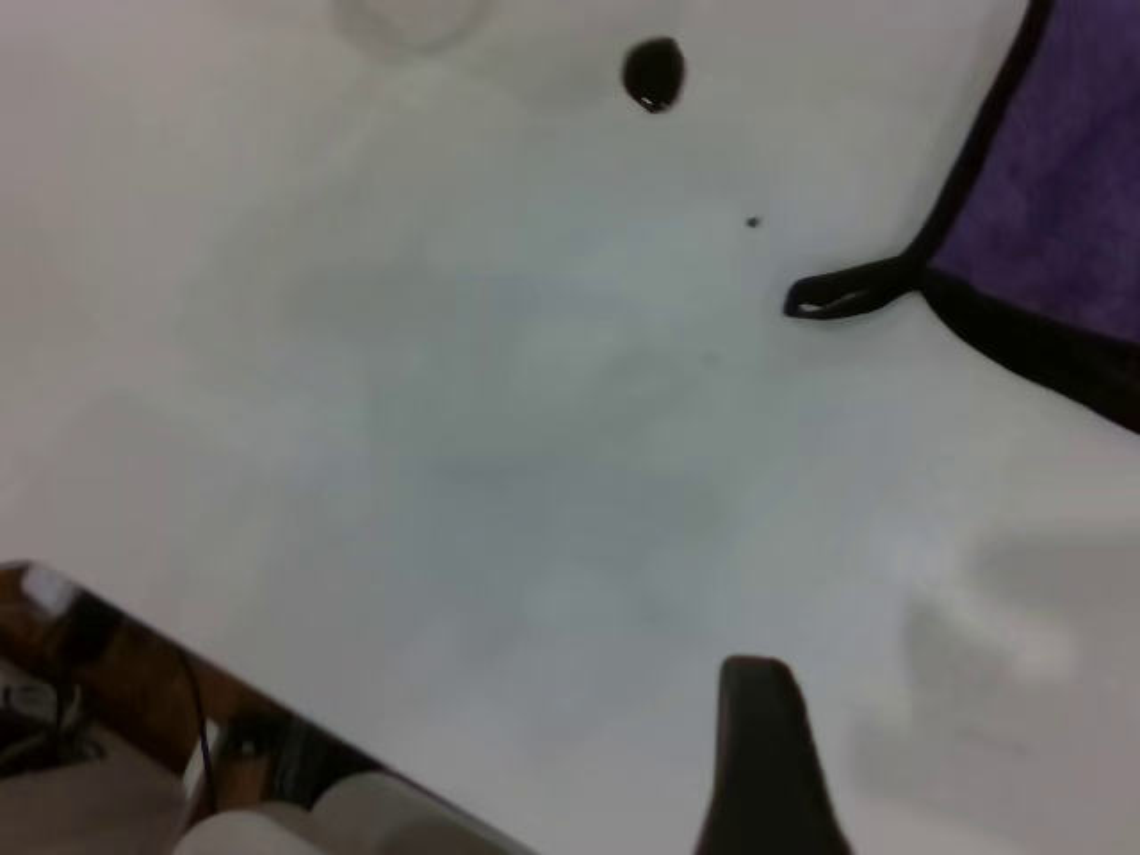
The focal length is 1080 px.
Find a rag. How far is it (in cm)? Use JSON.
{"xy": [1069, 198], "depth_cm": 36.5}
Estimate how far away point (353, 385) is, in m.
0.46
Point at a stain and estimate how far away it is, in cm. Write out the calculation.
Location: (654, 73)
Edge pixels: (644, 107), (661, 38)
Span in the image = √((661 − 644)² + (107 − 38)²) = 71 px
True span ≈ 2.9 cm
Depth = focal length × true span ÷ span in the image = 1080 × 2.9 ÷ 71 = 44.1 cm
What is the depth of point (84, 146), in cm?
53.3
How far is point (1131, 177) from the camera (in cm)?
35.9
